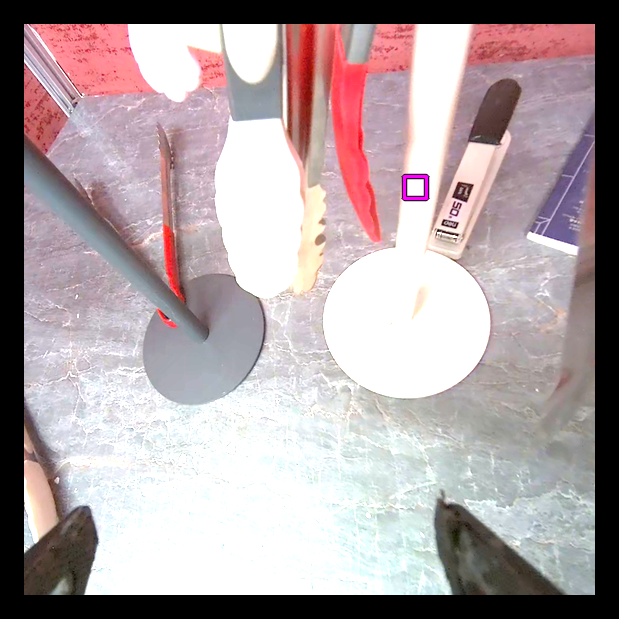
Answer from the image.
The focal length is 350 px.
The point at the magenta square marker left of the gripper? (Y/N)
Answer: N
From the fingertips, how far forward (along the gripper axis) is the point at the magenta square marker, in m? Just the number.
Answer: 0.123
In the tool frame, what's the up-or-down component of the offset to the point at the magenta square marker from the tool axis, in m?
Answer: up: 0.069
